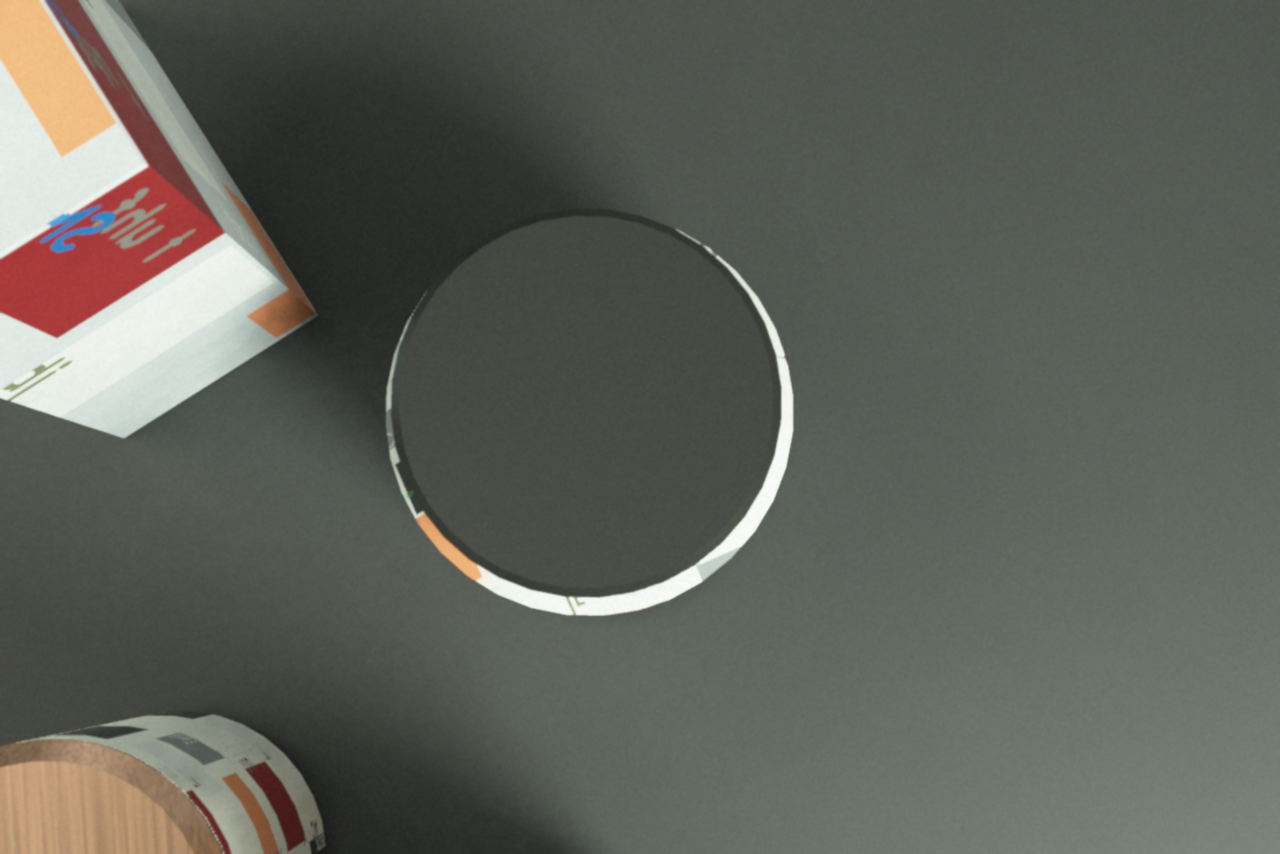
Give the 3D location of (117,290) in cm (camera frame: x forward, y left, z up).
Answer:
(37.1, 10.4, 2.7)

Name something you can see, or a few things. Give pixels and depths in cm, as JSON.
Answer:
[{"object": "jar", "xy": [589, 412], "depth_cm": 38.7}]

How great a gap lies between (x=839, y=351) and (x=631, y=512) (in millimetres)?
118

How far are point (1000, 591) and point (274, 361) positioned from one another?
19.6cm

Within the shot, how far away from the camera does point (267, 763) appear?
446mm

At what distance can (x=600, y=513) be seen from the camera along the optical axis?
385mm

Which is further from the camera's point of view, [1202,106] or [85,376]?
[1202,106]

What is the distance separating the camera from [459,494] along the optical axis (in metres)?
0.39

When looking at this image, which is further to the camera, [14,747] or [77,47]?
[14,747]

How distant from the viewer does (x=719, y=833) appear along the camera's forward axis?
1.546ft

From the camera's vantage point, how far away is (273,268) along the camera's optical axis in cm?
43.9

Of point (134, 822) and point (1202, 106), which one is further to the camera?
point (1202, 106)

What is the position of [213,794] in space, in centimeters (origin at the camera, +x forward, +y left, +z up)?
(38.6, 8.8, -7.6)

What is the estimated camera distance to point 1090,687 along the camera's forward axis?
474mm

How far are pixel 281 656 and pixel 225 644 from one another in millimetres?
15

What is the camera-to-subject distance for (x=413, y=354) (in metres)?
0.39

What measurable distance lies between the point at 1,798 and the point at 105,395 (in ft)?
0.35

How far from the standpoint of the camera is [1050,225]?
19.13 inches
